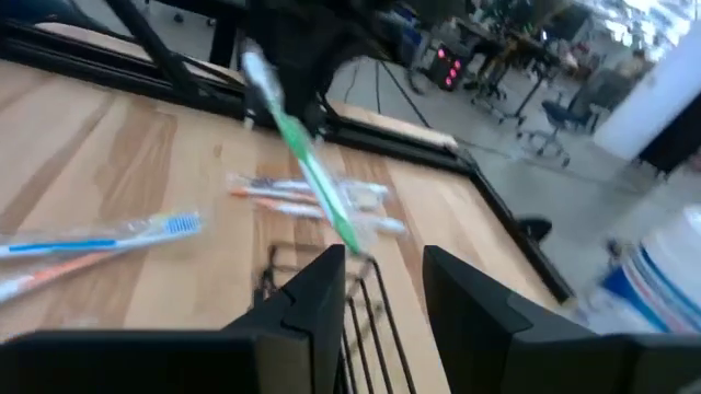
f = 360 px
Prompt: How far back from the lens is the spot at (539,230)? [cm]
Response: ~57 centimetres

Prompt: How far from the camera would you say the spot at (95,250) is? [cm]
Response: ~27 centimetres

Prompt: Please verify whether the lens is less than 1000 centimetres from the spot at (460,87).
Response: yep

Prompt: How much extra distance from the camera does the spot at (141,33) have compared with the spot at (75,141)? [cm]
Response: ~7 centimetres

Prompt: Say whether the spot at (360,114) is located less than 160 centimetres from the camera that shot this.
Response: yep

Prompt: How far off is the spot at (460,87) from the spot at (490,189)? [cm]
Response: ~471 centimetres

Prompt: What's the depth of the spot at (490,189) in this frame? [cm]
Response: ~64 centimetres

